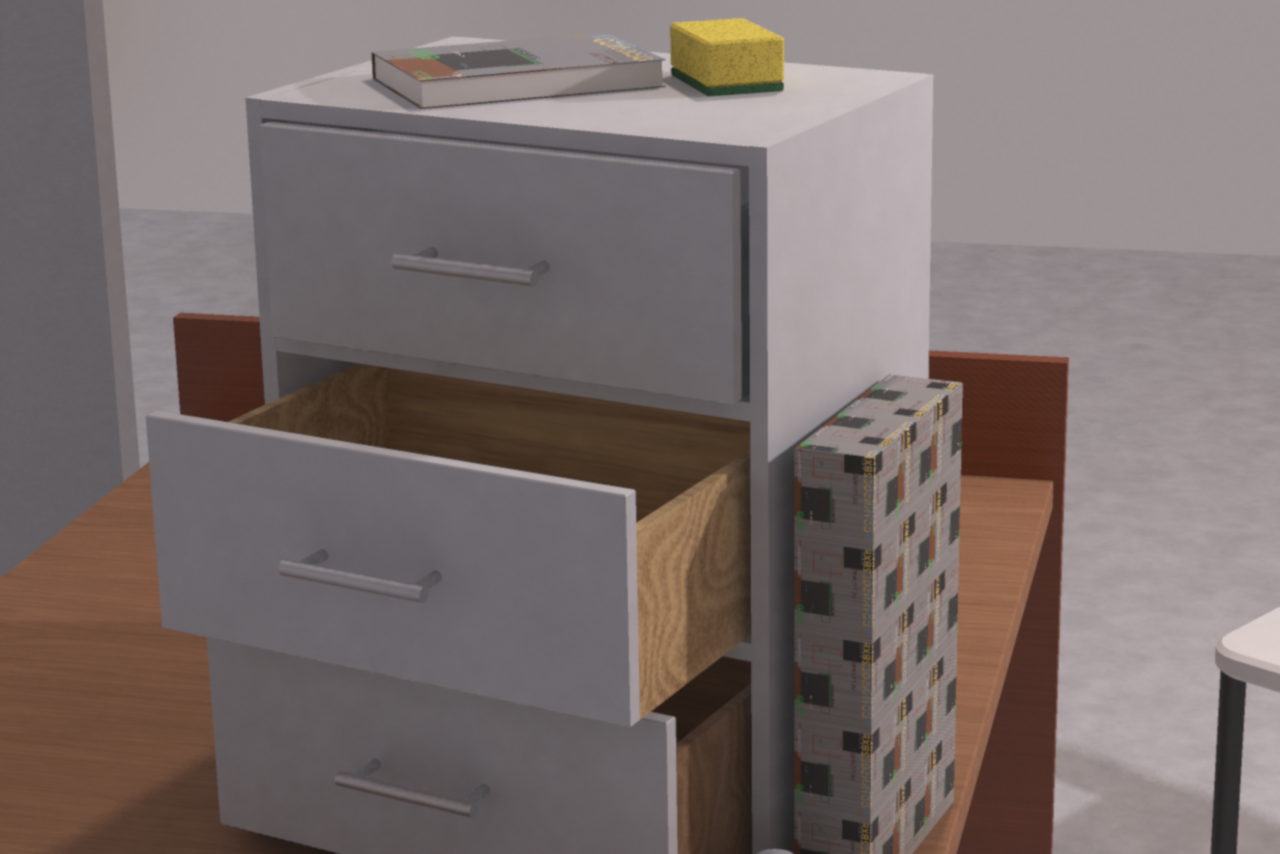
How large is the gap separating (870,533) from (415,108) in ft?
1.394

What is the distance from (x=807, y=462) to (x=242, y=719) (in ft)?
1.491

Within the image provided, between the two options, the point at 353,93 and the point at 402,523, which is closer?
the point at 402,523

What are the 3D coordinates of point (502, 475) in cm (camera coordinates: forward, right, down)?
(165.0, -8.5, 3.0)

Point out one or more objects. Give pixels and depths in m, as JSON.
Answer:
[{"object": "book", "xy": [516, 70], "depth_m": 1.832}, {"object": "sponge", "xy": [727, 57], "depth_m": 1.829}]

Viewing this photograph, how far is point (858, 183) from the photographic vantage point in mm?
1805

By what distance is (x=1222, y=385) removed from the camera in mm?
5237

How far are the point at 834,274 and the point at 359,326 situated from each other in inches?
13.11

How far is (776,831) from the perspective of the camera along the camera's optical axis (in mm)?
1831

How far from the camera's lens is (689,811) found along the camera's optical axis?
1753mm

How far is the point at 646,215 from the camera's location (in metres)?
1.715

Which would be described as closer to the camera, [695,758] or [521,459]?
[695,758]

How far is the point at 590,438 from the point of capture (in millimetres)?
1940

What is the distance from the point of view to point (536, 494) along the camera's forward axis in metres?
1.641

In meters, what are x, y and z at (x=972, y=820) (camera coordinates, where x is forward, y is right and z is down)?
(2.767, 0.345, 0.409)

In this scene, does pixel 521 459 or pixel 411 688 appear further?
pixel 521 459

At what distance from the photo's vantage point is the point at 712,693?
2009mm

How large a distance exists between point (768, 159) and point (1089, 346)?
3.926 meters
